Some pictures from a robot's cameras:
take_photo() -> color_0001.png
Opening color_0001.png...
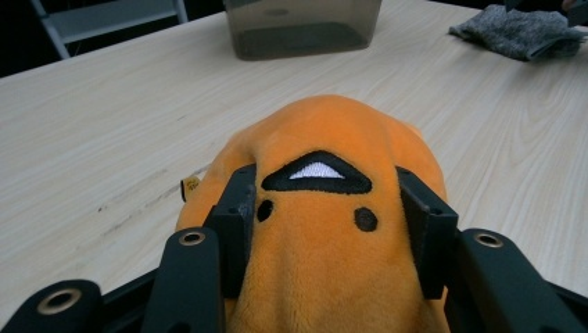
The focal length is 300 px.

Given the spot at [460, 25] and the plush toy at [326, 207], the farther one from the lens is the spot at [460, 25].
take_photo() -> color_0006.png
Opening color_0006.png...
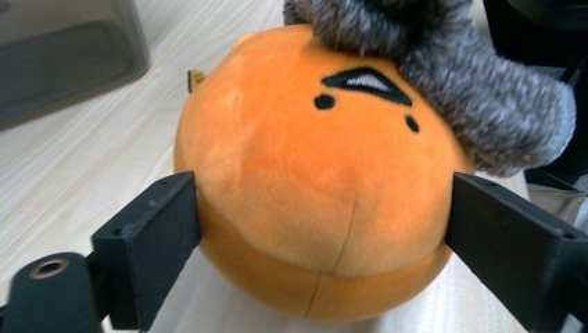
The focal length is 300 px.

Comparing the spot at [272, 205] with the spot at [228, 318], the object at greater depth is the spot at [228, 318].
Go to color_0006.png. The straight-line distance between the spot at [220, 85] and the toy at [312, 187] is 4.2 centimeters.
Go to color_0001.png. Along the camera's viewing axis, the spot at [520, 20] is 42.8 centimeters out.
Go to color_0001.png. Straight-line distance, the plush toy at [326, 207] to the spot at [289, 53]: 36.6 centimeters.
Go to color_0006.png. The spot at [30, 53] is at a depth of 18.8 centimeters.
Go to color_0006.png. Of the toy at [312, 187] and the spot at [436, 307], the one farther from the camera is the spot at [436, 307].
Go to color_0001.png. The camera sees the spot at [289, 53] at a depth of 40.8 centimeters.
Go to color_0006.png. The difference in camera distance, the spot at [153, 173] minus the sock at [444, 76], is 10.1 centimeters.
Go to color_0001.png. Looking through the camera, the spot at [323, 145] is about 9.2 centimeters away.
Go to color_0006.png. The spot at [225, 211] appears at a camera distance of 7.9 centimeters.
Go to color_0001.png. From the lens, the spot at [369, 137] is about 10.0 centimeters away.
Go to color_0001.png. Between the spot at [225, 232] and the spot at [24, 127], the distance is 34.7 centimeters.
